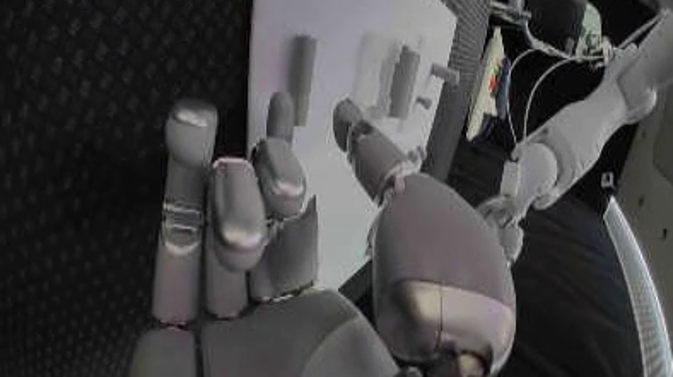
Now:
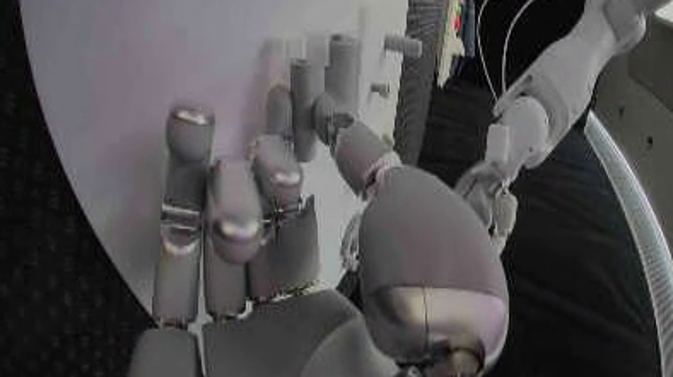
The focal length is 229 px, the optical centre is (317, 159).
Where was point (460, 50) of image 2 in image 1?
[492, 110]
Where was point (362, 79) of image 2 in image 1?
[410, 93]
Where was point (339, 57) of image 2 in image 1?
[405, 59]
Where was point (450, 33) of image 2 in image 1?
[484, 91]
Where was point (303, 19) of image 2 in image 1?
[385, 29]
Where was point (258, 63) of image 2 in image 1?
[358, 44]
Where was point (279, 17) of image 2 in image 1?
[373, 21]
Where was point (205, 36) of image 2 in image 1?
[337, 13]
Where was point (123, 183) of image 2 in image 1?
[273, 72]
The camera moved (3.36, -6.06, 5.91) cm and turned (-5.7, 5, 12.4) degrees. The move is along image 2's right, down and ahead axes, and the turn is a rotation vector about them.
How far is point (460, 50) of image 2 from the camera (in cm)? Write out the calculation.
In image 1: (492, 110)
Lens distortion: too large to triangulate
Estimated depth ≈ 133.9 cm
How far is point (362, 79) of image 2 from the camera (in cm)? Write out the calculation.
In image 1: (410, 93)
Lens distortion: too large to triangulate
Estimated depth ≈ 22.3 cm
